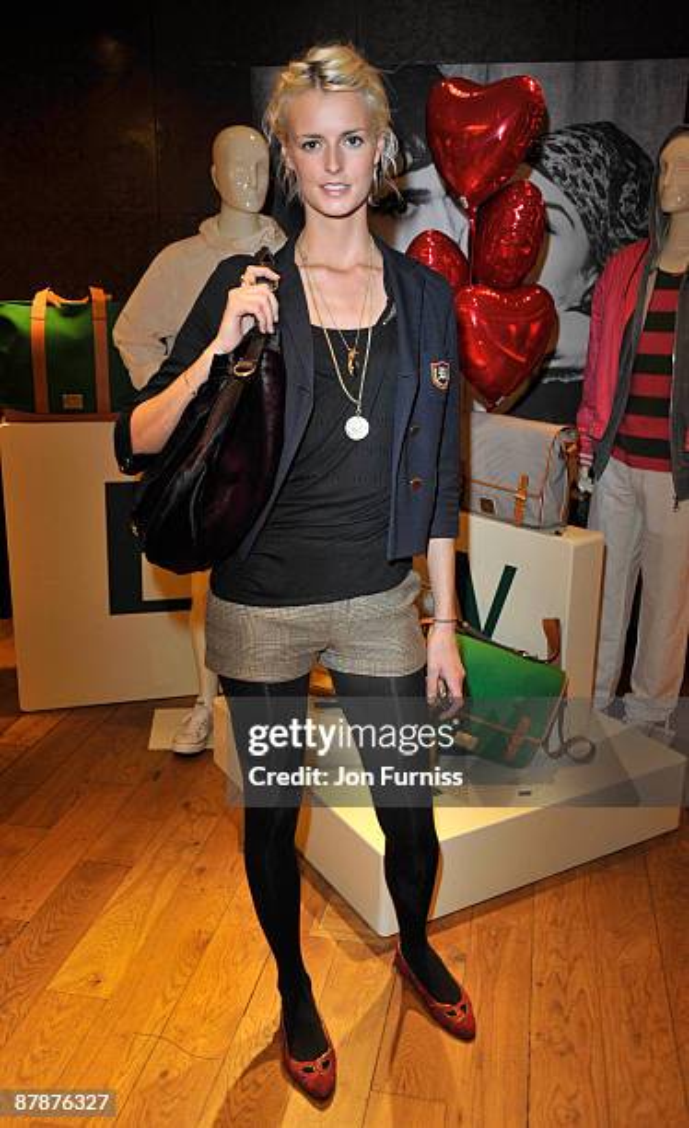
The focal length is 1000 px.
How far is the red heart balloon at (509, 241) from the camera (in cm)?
318.8
